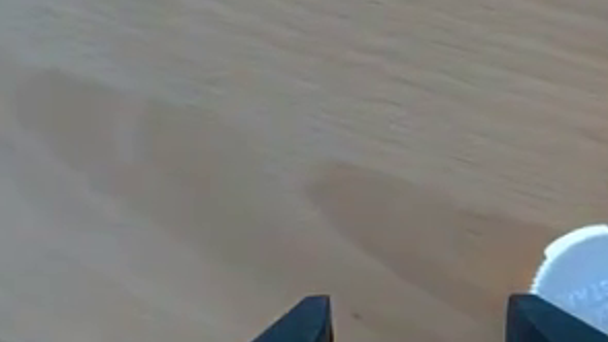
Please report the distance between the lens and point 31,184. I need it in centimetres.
Maybe 20.2 centimetres.
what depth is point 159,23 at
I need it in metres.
Depth: 0.201 metres.
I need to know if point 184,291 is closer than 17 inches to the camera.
Yep
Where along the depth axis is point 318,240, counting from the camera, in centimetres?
Somewhere near 17.9 centimetres.
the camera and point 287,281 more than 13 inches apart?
Nope
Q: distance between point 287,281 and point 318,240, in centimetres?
Around 1.4 centimetres, point to point.
